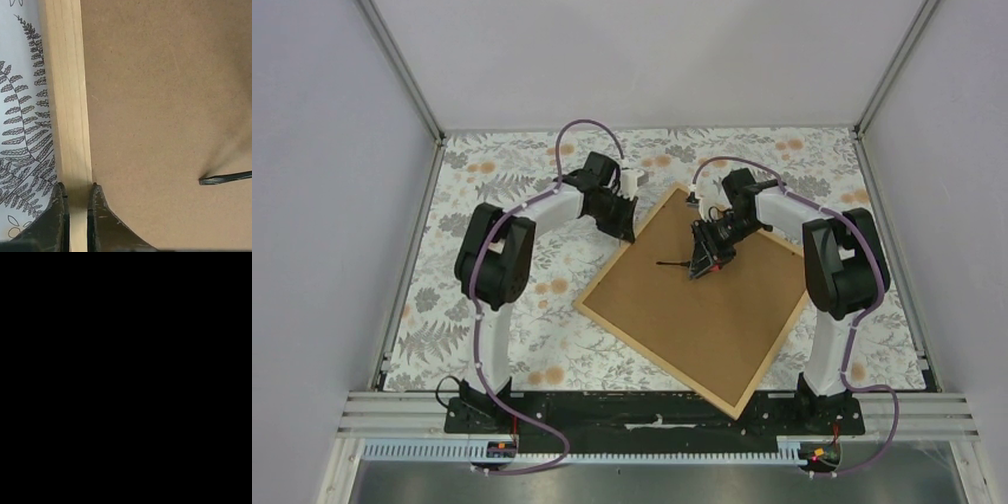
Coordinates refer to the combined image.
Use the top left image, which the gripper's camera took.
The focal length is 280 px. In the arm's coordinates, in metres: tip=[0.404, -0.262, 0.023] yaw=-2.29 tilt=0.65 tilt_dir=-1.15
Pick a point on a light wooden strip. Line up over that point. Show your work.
Light wooden strip: pixel (64, 91)
Going straight down, the gripper lands at: (76, 187)
Offset right in the image ~ -0.009 m
Offset up in the image ~ 0.052 m
Image right, in the arm's axes = (cos(yaw), sin(yaw)) = (cos(-2.29), sin(-2.29)) = (-0.659, -0.752)
Image up, in the arm's axes = (-sin(yaw), cos(yaw)) = (0.752, -0.659)
Move = offset right * image right + offset up * image up = -0.009 * (-0.659, -0.752) + 0.052 * (0.752, -0.659) = (0.045, -0.028) m
Target = tip + move = (0.404, -0.262) + (0.045, -0.028) = (0.449, -0.290) m
Length of the move = sqrt(0.045**2 + (-0.028)**2) = 0.053 m
Lined up before moving (within 0.02 m)? 0.053 >= 0.02, so no
